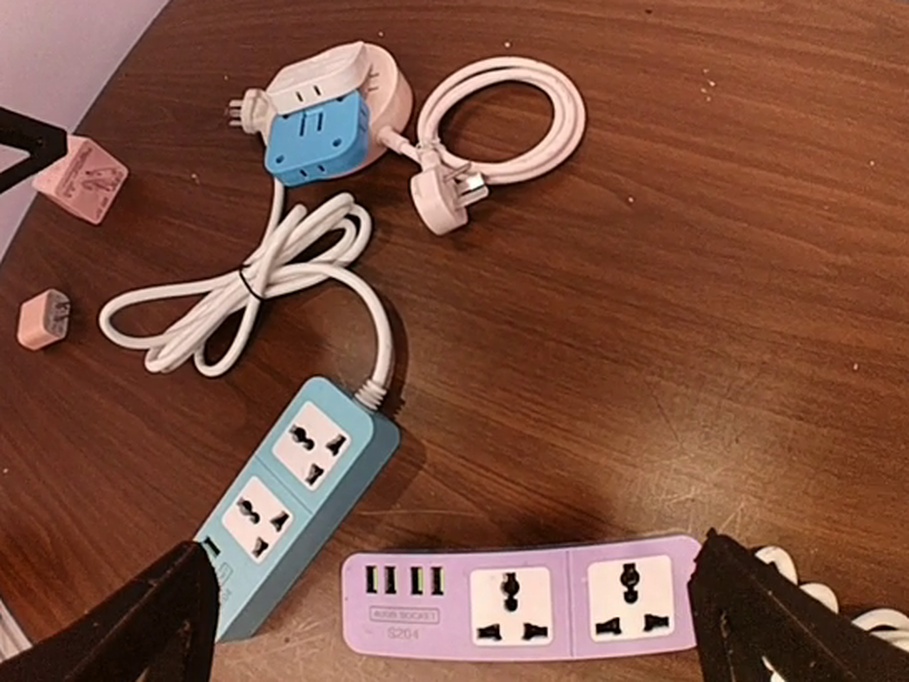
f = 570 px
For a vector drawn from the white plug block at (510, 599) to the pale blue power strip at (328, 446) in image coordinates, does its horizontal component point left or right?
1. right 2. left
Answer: 2.
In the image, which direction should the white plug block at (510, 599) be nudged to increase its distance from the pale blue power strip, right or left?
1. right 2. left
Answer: 1.
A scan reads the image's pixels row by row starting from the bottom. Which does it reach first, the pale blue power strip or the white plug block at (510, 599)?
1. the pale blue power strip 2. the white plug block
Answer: 2.
